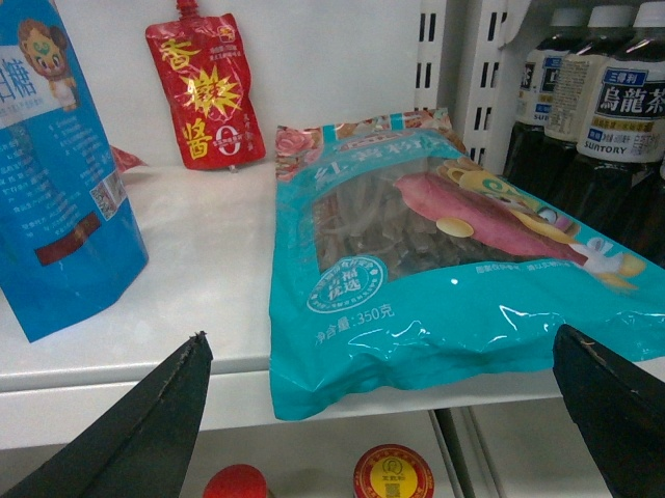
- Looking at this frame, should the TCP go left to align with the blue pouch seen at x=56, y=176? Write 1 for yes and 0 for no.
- 1
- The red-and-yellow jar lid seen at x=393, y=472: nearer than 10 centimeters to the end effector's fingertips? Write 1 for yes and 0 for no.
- 0
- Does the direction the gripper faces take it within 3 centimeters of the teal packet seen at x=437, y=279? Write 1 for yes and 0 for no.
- 0
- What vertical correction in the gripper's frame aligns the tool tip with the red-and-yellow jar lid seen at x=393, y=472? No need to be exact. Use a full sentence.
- The up/down offset of the red-and-yellow jar lid seen at x=393, y=472 from the tool axis, in the end effector's frame, is 26 centimeters down.
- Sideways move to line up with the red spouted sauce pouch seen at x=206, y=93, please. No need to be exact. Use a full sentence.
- Measured left/right from the fingertips, the red spouted sauce pouch seen at x=206, y=93 sits 15 centimeters left.
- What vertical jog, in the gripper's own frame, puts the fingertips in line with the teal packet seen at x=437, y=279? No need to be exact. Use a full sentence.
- For the arm to point straight at the teal packet seen at x=437, y=279, its up/down shift in the end effector's frame is 4 centimeters down.
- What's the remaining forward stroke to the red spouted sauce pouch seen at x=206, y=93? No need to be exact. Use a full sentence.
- Projected onto the approach axis, the distance from the fingertips to the red spouted sauce pouch seen at x=206, y=93 comes to 39 centimeters.
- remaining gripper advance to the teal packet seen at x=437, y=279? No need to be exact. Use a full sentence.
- The along-axis distance from the fingertips to the teal packet seen at x=437, y=279 works out to 9 centimeters.
